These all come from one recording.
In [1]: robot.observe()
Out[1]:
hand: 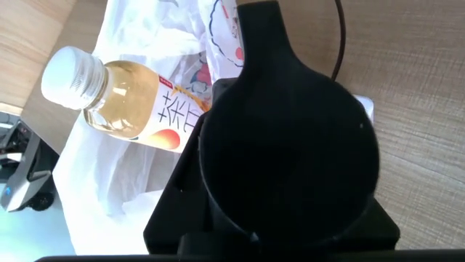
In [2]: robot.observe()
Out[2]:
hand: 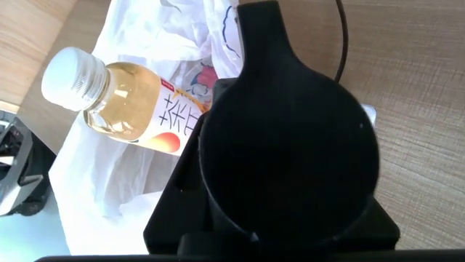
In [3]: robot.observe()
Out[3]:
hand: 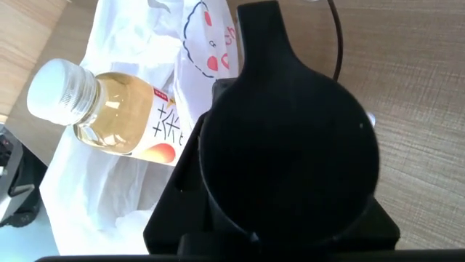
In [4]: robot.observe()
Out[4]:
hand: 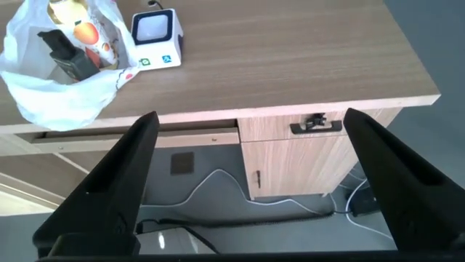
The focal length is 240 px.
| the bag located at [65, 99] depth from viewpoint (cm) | 39.7 |
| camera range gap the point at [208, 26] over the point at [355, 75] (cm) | 12.1 |
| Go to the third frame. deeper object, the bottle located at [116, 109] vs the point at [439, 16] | point at [439, 16] |
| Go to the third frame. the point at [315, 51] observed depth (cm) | 27.3 |
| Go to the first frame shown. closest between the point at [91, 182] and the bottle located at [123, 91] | bottle located at [123, 91] |
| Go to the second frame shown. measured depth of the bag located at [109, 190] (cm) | 33.2 |
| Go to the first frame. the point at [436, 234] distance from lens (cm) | 18.3 |
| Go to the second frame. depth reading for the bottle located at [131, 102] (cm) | 18.0 |
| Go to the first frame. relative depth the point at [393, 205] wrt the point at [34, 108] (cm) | -33.2 |
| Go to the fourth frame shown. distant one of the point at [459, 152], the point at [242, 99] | point at [459, 152] |
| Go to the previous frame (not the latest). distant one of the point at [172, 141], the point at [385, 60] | point at [385, 60] |
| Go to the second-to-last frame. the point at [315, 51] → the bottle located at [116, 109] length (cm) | 22.1 |
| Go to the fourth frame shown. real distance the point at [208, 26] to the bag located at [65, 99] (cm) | 34.6 |
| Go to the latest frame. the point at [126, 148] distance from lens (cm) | 9.3 |
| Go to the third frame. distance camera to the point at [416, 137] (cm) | 20.8 |
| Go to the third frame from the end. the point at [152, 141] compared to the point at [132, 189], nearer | point at [152, 141] |
